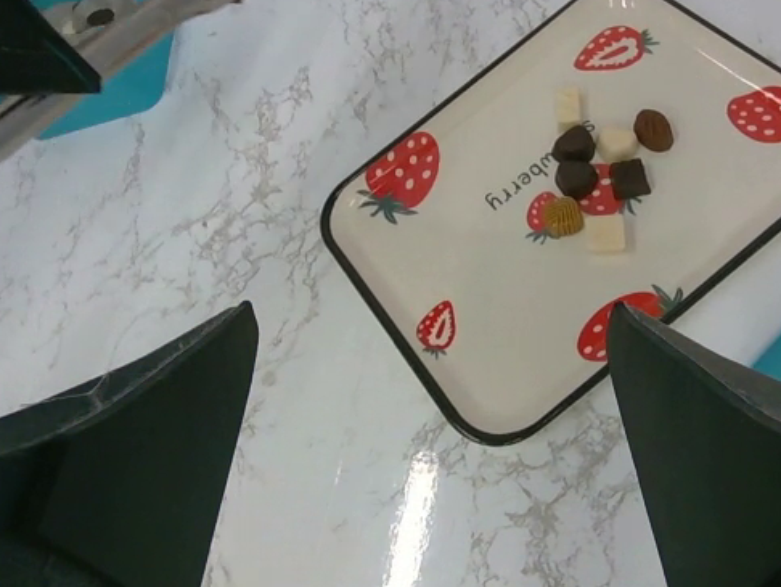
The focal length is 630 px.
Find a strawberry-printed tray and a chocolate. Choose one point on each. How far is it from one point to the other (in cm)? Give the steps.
Strawberry-printed tray: pixel (494, 306), depth ≈ 47.0 cm
Chocolate: pixel (576, 176), depth ≈ 48.2 cm
Offset in the image plane ≈ 11.7 cm
Depth offset = 48.2 - 47.0 = 1.2 cm
Distance = sqrt(offset in the image plane^2 + depth offset^2) = sqrt(11.7^2 + 1.2^2) = 11.8 cm
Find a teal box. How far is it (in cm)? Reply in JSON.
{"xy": [134, 89], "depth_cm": 66.9}
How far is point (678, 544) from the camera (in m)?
0.107
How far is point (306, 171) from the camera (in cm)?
58.6
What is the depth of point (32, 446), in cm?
7.1
